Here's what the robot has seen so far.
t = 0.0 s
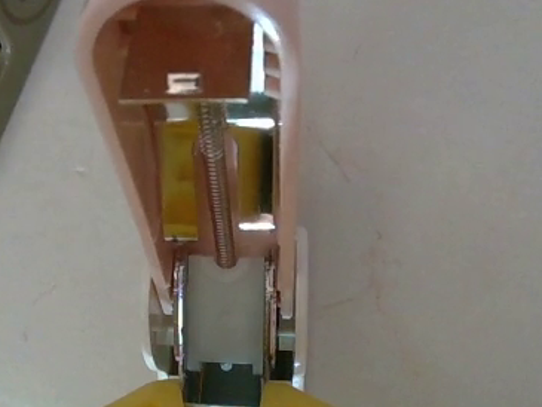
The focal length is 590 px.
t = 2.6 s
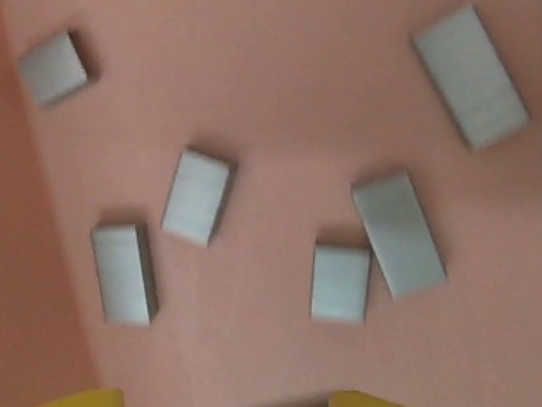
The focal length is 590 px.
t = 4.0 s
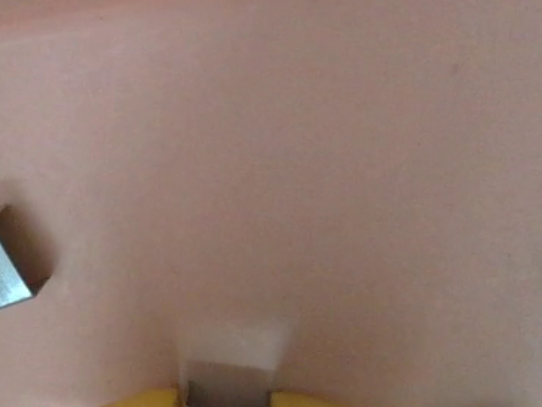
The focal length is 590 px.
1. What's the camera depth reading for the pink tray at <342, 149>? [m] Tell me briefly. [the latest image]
It's roughly 0.074 m from the lens.
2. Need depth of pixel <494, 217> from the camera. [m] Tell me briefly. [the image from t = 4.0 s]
It's 0.077 m away.
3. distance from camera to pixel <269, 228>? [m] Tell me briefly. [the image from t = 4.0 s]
Maybe 0.079 m.
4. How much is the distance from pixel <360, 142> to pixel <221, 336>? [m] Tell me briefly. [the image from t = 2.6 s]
Just about 0.059 m.
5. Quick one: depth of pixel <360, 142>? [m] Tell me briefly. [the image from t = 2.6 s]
Roughly 0.128 m.
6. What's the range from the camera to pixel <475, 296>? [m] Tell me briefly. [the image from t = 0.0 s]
0.115 m, roughly.
